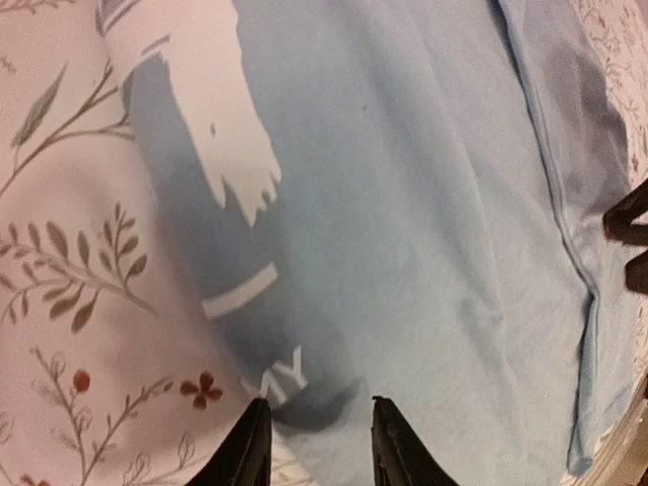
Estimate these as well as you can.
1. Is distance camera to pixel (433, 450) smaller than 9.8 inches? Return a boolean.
true
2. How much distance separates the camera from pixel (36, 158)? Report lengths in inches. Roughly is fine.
3 inches
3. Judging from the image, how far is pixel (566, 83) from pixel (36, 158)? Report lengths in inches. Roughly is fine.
10 inches
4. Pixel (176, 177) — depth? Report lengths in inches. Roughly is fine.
4 inches
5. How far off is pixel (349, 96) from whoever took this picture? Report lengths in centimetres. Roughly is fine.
11 centimetres
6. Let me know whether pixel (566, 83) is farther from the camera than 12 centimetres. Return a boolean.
true
